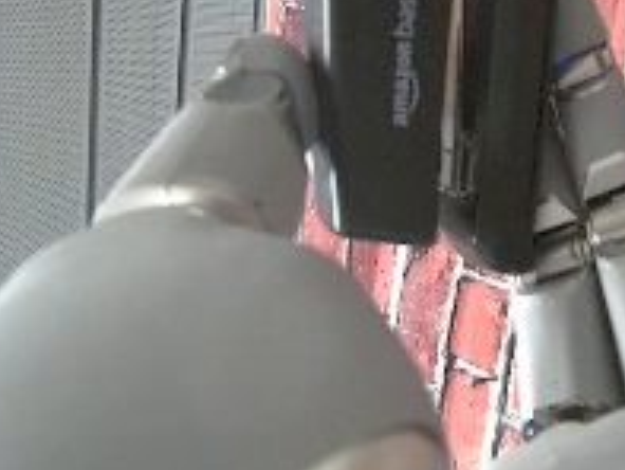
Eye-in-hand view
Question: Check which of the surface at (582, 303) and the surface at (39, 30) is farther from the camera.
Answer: surface at (39, 30)

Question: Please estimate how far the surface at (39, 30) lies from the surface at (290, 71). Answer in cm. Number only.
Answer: 140.8

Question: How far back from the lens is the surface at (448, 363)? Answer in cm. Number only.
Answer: 74.8

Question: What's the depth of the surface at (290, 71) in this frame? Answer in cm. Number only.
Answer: 11.8

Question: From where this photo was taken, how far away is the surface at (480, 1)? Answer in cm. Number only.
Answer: 11.7

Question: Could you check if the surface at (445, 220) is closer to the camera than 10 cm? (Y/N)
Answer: N

